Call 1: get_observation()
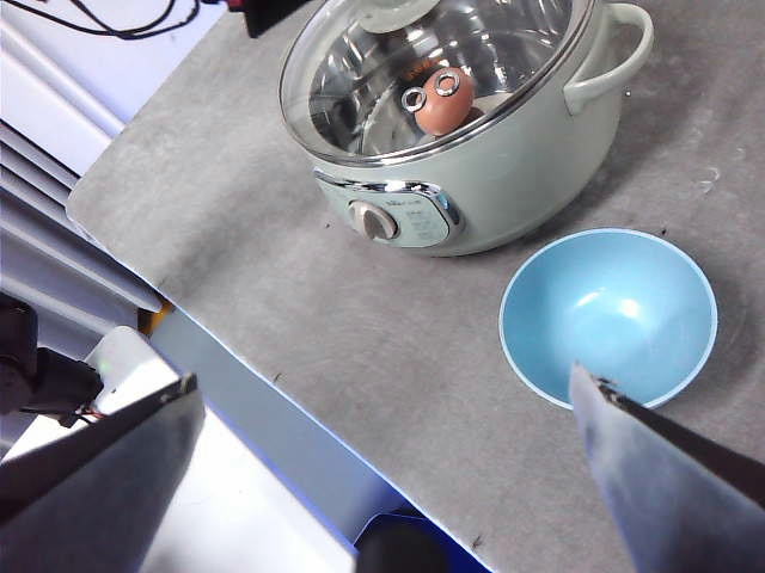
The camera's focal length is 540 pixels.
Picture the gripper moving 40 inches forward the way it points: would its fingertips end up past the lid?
Yes.
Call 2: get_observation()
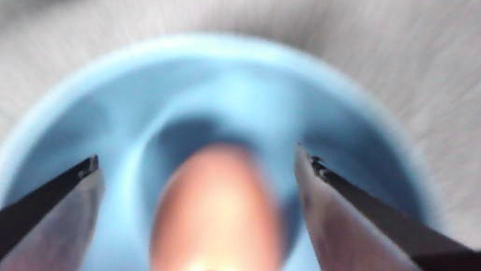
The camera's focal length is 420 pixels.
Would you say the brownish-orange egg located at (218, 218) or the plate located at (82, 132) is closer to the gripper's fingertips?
The brownish-orange egg.
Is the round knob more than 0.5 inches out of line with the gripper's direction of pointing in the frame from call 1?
Yes.
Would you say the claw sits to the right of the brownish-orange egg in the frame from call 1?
No.
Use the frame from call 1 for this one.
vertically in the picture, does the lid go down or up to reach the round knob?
Down.
